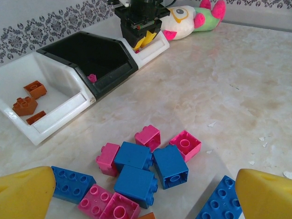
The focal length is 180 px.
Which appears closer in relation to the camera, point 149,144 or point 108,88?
point 149,144

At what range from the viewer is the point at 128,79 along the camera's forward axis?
1.349ft

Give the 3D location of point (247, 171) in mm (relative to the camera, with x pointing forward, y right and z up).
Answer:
(86, 48, -29)

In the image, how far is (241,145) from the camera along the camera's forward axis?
0.866 ft

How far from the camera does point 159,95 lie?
1.192 ft

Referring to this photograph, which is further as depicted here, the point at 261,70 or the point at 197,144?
the point at 261,70

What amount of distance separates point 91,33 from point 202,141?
340 millimetres

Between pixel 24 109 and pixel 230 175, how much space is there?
14.37 inches

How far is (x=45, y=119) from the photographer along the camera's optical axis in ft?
0.908

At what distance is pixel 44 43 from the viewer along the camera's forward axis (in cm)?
51.7

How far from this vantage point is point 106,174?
24.8cm

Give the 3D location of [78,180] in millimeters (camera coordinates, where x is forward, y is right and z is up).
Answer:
(225, -84, -88)

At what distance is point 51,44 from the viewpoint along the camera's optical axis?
0.397m

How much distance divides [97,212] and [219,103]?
0.853 ft

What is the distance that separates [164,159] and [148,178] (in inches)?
1.24

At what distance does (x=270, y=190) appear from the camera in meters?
0.070

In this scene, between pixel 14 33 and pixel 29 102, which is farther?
pixel 14 33
